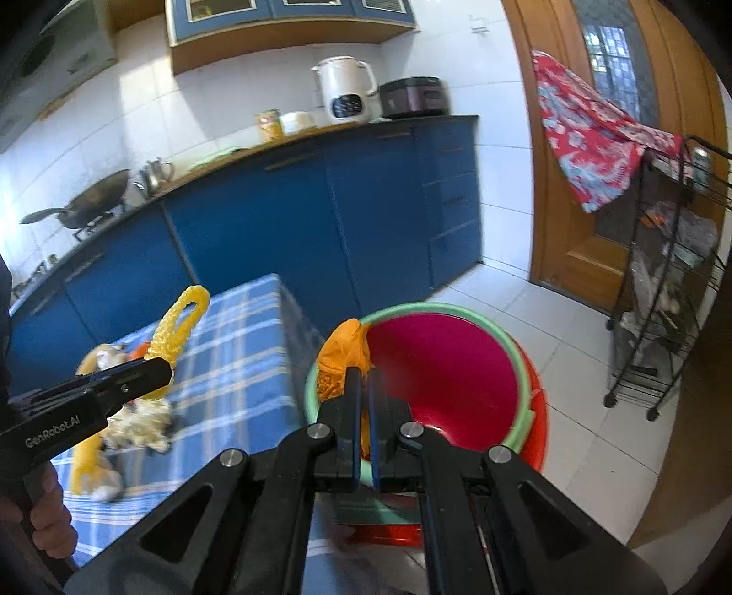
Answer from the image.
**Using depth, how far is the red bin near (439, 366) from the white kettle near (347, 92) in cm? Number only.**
94.6

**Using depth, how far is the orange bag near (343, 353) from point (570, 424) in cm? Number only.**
85.6

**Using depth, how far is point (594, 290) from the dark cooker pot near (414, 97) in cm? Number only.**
114.2

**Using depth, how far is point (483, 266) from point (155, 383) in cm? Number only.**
149.3

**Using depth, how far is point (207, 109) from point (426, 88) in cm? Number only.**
95.0

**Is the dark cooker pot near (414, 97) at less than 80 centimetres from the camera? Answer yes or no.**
no

